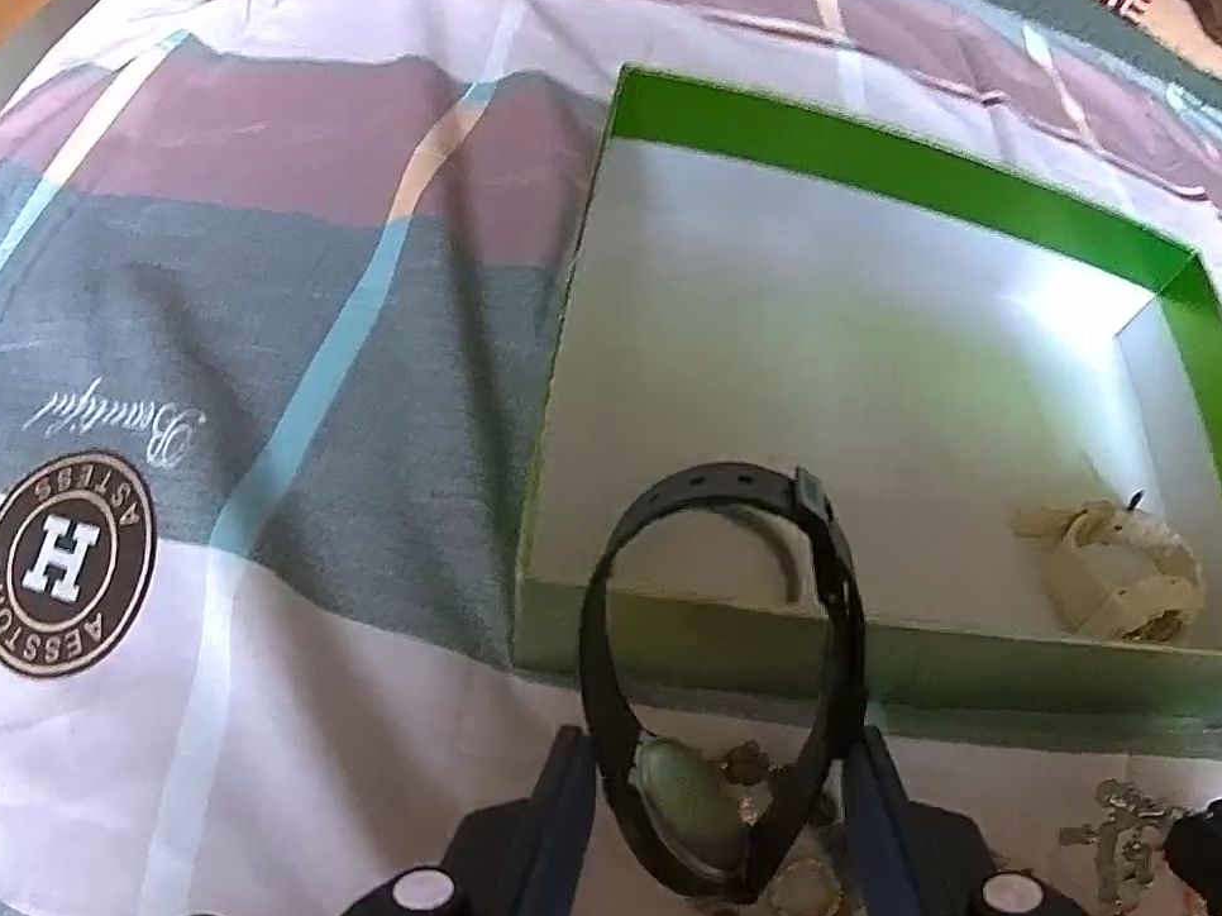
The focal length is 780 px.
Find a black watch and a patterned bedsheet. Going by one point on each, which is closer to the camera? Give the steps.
Black watch: at (797, 501), depth ≈ 13.3 cm
Patterned bedsheet: at (257, 249), depth ≈ 25.6 cm
Compare the depths: 13.3 < 25.6
Answer: black watch
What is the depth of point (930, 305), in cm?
32.7
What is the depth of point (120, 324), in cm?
22.5
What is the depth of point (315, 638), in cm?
20.5
